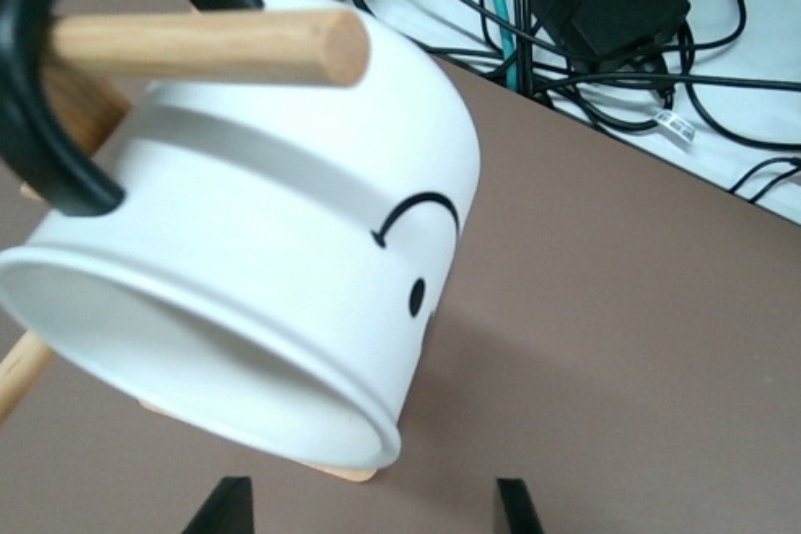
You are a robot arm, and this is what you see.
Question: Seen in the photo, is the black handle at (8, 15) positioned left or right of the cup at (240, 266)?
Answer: left

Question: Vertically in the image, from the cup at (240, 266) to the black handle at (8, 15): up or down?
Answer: up

